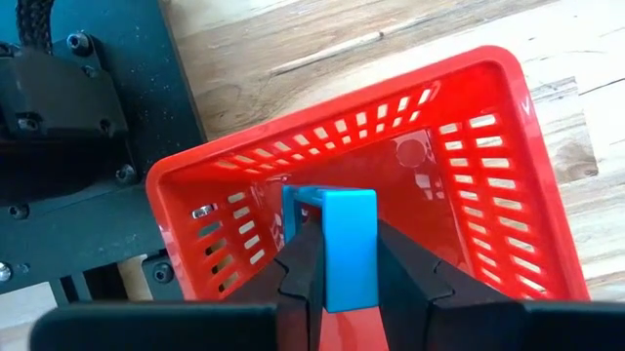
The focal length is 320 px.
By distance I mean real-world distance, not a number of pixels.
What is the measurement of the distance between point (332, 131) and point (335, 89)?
0.142 feet

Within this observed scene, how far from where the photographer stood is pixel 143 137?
0.132 meters

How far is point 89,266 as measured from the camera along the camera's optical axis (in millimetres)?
148

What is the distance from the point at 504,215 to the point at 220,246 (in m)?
0.102

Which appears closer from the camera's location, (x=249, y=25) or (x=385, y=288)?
(x=385, y=288)

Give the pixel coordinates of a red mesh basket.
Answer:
[469, 107]

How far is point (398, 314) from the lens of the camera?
0.070 metres

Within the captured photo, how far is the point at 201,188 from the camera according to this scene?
0.390 feet

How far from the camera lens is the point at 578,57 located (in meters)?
0.126

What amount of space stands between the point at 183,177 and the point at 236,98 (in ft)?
0.185

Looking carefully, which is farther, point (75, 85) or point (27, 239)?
point (27, 239)

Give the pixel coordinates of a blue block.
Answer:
(344, 234)

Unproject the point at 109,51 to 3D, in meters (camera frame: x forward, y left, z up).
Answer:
(0.129, 0.084, 0.052)

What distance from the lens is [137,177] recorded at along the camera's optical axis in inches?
5.23

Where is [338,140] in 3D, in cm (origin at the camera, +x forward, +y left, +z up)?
(12.1, -0.9, 1.4)

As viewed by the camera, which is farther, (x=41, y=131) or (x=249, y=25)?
(x=249, y=25)

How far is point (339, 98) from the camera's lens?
0.285 feet

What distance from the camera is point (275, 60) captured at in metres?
0.142

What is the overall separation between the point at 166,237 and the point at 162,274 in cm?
4.7
